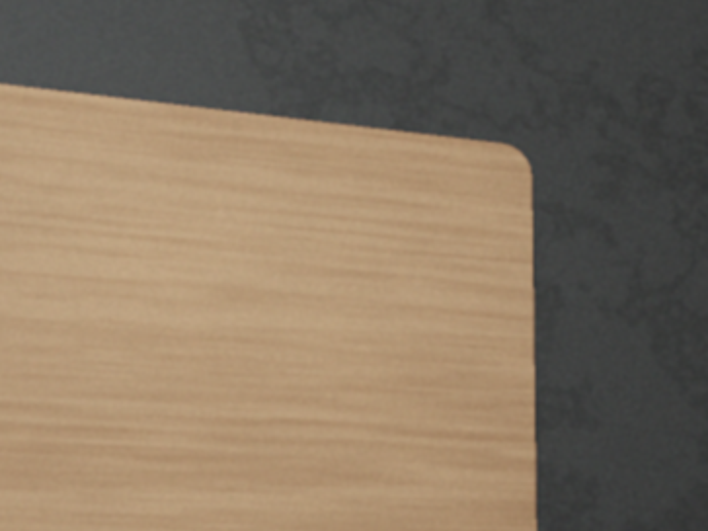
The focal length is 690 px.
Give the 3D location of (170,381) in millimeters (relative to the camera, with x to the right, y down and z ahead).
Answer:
(-52, 33, 190)

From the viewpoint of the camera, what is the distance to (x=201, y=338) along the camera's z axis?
0.639 ft

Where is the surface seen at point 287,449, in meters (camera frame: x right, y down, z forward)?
(-0.019, 0.053, 0.192)

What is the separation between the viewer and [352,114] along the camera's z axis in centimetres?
22.6

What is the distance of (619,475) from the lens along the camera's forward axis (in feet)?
0.71

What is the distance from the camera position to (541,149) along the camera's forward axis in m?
0.24

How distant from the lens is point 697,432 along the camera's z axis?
0.742 ft

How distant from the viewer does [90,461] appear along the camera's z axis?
17.9 centimetres

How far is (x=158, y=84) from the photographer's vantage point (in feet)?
0.70

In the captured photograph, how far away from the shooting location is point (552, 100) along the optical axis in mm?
245

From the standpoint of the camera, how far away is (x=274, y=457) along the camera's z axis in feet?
0.63
